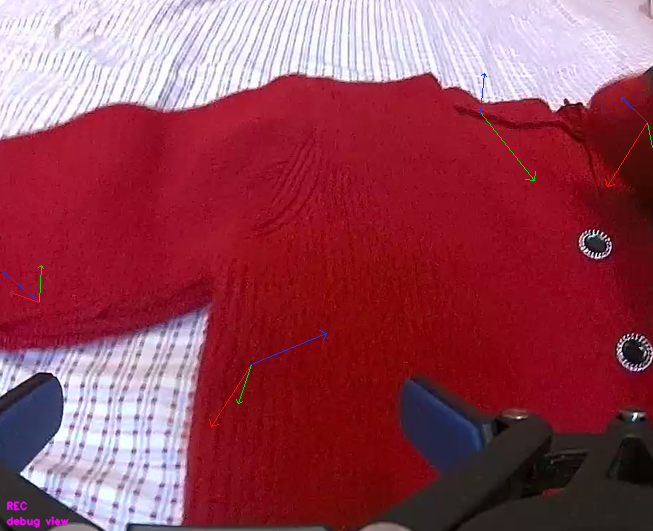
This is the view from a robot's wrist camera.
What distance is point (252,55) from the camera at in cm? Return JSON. {"estimate_cm": 36.5}
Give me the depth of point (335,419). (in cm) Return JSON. {"estimate_cm": 18.2}
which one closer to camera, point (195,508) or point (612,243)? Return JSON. {"estimate": "point (195,508)"}
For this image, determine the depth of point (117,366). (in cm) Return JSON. {"estimate_cm": 18.5}
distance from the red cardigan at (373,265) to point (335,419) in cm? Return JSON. {"estimate_cm": 8.2}
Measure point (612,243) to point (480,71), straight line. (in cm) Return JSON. {"estimate_cm": 20.7}
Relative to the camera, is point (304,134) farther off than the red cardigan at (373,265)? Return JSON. {"estimate": true}
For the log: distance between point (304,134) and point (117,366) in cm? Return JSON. {"estimate_cm": 17.3}
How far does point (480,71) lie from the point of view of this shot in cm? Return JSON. {"estimate_cm": 42.6}
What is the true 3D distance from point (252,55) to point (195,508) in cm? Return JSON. {"estimate_cm": 31.5}
